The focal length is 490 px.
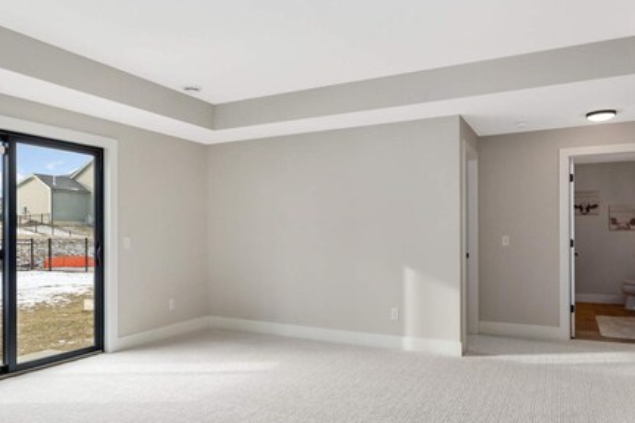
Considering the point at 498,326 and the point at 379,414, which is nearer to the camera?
the point at 379,414

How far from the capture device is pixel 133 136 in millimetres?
5211

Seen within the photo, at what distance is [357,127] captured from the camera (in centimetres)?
530

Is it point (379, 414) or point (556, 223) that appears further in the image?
point (556, 223)

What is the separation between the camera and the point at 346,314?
5.30 meters

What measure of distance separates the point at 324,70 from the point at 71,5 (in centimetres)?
201

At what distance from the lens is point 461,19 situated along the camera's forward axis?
3324mm

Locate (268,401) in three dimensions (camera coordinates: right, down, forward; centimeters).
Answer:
(-35, 136, 341)

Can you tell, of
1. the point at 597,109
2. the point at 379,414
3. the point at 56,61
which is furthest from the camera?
the point at 597,109

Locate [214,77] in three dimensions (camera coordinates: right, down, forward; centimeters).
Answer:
(-94, -121, 450)

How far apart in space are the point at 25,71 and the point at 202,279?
3.24 meters

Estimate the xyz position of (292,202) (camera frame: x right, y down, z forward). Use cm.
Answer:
(-29, -9, 567)

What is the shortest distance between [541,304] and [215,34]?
440cm

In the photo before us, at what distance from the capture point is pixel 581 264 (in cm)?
825

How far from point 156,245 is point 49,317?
133 centimetres

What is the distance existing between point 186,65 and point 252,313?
9.82ft

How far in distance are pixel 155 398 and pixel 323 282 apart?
2.40m

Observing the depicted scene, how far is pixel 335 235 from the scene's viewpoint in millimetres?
5404

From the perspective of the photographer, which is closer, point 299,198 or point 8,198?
point 8,198

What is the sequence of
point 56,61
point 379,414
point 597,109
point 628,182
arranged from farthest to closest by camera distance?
point 628,182, point 597,109, point 56,61, point 379,414

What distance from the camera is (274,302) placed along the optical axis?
5727 millimetres

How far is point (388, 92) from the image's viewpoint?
4.53 metres

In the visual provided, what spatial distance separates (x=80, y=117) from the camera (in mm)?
4684
